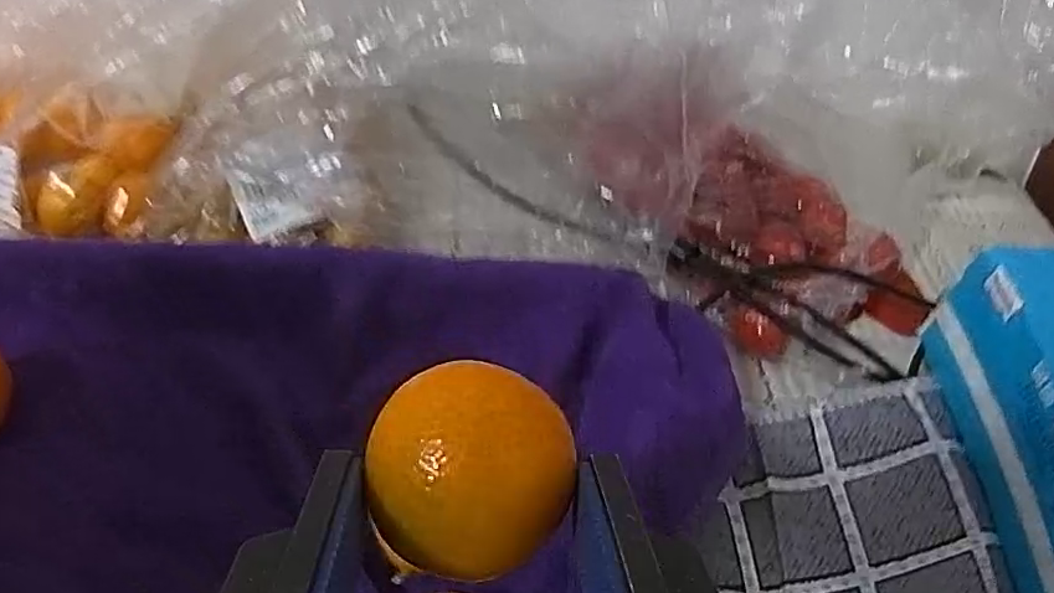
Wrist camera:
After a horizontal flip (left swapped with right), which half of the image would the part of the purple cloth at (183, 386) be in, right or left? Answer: right
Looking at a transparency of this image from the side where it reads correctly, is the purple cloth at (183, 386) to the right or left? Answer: left
